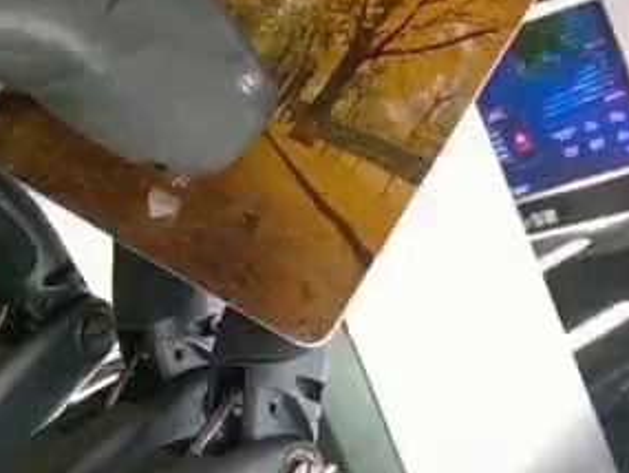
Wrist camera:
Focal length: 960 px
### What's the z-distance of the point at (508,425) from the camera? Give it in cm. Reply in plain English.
The distance from the camera to the point at (508,425) is 420.8 centimetres.

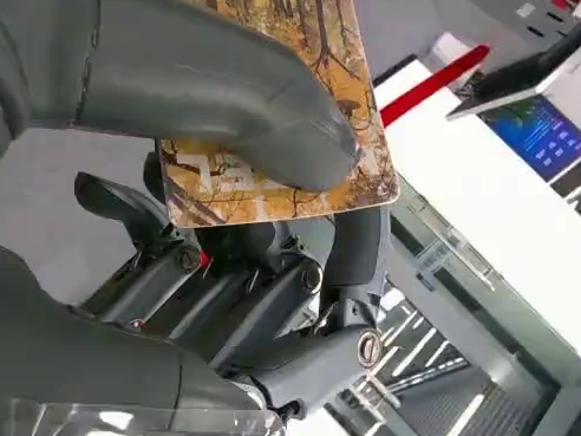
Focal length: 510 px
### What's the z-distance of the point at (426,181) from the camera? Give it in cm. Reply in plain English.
The distance from the camera to the point at (426,181) is 375.3 centimetres.

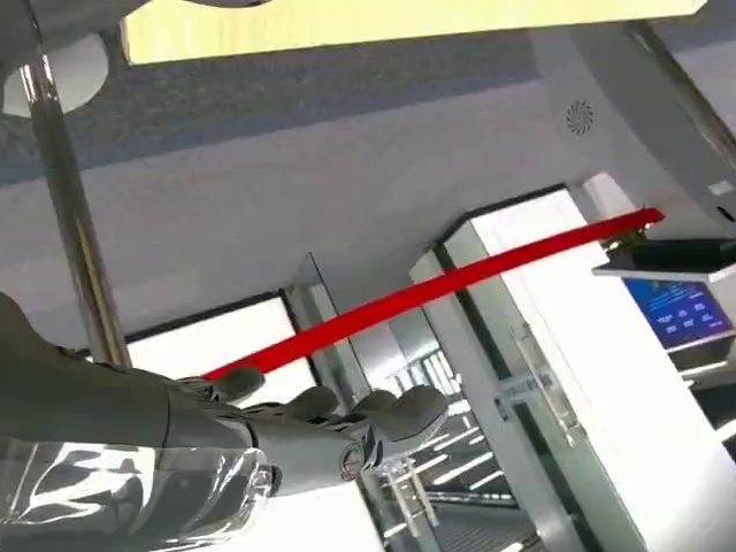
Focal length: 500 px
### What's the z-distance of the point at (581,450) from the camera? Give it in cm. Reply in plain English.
The distance from the camera to the point at (581,450) is 357.6 centimetres.

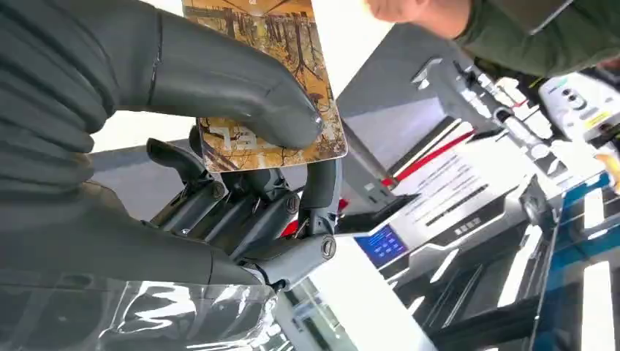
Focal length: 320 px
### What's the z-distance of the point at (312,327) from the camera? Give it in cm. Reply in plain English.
The distance from the camera to the point at (312,327) is 396.3 centimetres.

